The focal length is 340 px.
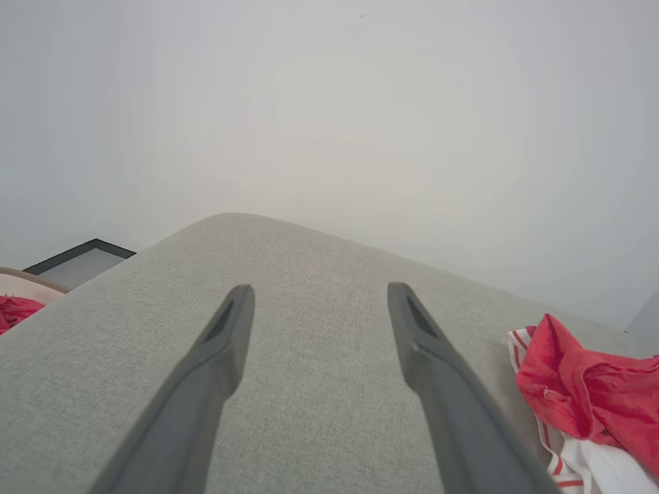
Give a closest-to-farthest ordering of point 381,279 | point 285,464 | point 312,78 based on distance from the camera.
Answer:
point 285,464 → point 381,279 → point 312,78

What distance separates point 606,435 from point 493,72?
51.3 cm

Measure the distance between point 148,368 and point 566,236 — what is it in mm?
701

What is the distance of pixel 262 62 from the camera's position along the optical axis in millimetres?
621

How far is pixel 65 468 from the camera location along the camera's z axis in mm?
193

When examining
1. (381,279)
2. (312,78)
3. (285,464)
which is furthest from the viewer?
(312,78)

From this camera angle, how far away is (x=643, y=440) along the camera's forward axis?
24.2 cm

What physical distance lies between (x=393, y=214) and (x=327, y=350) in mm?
444

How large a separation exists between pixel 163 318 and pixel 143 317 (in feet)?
0.06

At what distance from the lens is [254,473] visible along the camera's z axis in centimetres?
20.8

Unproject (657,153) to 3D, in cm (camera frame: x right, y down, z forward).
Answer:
(54.1, -15.4, 53.6)

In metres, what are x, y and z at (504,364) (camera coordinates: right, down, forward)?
(0.161, 0.109, 0.315)

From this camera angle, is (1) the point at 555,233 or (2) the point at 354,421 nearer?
(2) the point at 354,421

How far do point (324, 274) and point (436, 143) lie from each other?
1.210 feet

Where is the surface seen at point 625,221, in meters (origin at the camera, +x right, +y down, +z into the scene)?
(0.530, -0.045, 0.594)

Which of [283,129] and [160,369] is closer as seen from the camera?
[160,369]

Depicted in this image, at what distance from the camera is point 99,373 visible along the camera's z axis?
0.802 feet

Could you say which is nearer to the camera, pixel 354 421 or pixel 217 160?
pixel 354 421

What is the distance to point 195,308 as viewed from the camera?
0.31m

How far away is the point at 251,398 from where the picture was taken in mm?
246

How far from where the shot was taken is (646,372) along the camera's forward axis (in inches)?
9.66

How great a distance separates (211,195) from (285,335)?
580 millimetres

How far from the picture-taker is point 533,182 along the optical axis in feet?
1.98
